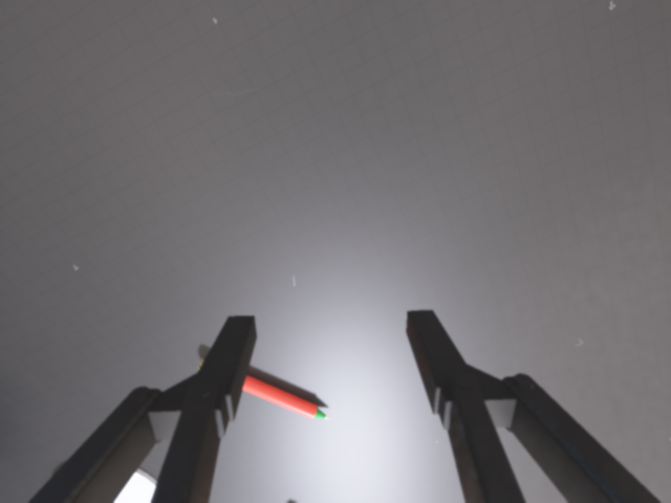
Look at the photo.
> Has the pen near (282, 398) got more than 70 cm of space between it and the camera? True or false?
false
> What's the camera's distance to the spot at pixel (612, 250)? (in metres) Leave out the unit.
0.234
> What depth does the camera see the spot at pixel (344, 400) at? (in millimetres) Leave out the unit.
292
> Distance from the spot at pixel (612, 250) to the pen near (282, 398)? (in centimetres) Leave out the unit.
24.2
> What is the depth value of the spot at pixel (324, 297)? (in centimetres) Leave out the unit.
25.1
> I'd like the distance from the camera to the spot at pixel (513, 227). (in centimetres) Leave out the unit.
22.8
